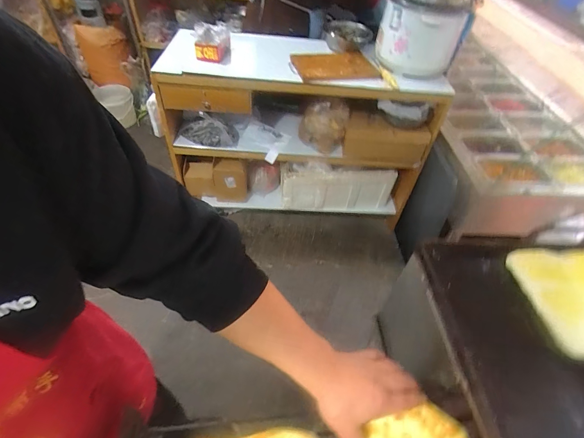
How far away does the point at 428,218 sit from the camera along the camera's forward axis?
5.335ft

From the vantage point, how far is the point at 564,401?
1.314 feet

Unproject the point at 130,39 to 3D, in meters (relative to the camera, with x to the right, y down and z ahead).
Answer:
(-1.031, -1.146, 2.089)

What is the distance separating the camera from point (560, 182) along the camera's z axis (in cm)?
118.2

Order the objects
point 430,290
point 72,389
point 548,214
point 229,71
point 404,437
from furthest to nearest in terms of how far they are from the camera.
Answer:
point 229,71 → point 548,214 → point 430,290 → point 404,437 → point 72,389

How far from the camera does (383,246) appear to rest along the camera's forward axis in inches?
59.79

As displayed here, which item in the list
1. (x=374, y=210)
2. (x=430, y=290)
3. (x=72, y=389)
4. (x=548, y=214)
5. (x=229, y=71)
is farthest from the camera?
(x=374, y=210)

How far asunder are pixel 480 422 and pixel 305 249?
1248 millimetres

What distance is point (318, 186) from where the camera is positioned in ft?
4.937

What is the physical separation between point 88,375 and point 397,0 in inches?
48.99

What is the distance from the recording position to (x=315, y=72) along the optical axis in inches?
46.58

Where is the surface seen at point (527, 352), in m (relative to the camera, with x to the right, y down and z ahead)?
(0.312, 0.177, 0.433)

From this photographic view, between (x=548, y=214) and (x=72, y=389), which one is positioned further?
(x=548, y=214)

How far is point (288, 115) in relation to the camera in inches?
60.19

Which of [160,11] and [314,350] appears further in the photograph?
[160,11]

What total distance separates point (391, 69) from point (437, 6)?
24.6 cm

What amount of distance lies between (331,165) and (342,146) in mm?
101

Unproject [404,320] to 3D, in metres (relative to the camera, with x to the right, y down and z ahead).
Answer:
(0.228, 0.206, 0.661)

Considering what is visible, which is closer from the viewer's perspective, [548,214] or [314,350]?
[314,350]

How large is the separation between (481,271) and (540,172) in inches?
37.48

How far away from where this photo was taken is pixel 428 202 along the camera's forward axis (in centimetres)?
159.8

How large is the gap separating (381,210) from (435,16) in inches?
32.75

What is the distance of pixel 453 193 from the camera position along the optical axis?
1.512 m
